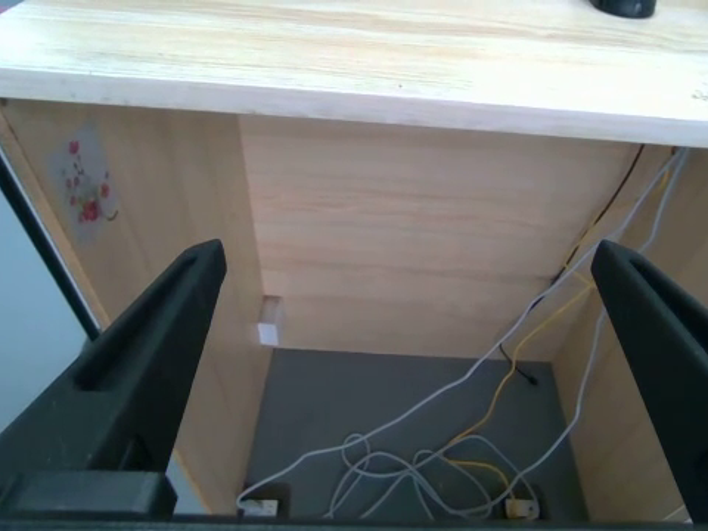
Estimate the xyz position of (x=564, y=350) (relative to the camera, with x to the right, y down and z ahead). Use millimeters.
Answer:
(509, 207, 1159)

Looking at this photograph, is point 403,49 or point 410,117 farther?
point 403,49

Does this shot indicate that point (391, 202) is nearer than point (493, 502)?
Yes

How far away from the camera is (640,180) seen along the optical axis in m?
0.82

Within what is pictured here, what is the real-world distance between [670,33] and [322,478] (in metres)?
0.97

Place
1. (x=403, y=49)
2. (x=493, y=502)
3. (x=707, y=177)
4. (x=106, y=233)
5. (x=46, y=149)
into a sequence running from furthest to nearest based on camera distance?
(x=493, y=502) → (x=707, y=177) → (x=106, y=233) → (x=46, y=149) → (x=403, y=49)

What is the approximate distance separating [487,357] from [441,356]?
0.375 ft

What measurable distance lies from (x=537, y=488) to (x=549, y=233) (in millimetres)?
551

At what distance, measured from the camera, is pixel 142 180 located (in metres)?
0.51

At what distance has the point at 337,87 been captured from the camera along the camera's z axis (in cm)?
29.3

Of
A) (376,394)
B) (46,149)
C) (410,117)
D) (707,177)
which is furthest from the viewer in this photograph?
(376,394)

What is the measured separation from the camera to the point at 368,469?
1042mm

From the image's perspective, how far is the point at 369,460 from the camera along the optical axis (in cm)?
105.3

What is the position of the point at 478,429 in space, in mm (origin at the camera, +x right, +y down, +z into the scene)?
(285, 378, 1099)

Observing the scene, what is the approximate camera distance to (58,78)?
11.74 inches

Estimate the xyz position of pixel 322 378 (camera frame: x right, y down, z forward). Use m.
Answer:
(-0.076, 0.275, 1.180)

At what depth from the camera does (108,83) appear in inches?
11.69

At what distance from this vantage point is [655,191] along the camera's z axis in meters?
0.82

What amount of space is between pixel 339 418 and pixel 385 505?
21.1 centimetres

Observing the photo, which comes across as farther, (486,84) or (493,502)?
(493,502)

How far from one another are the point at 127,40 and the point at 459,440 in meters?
1.01

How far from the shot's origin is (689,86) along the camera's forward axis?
0.32 m
